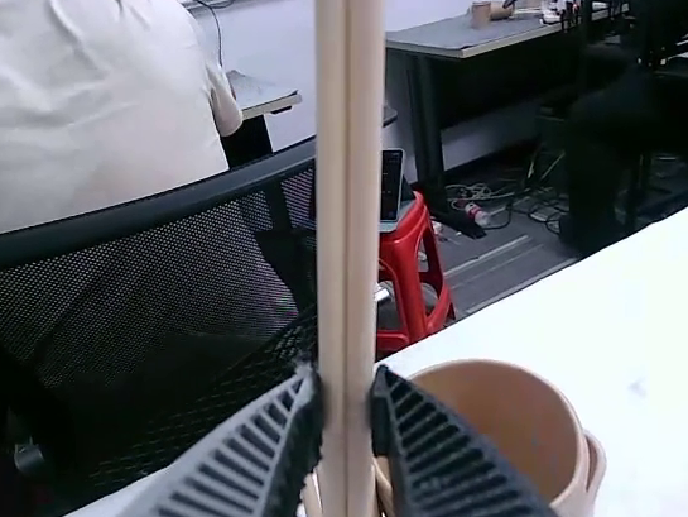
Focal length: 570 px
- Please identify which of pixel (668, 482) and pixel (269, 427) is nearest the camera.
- Pixel (269, 427).
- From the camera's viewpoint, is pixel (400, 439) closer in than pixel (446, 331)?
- Yes.
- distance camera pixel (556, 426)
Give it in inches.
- 8.2 in.
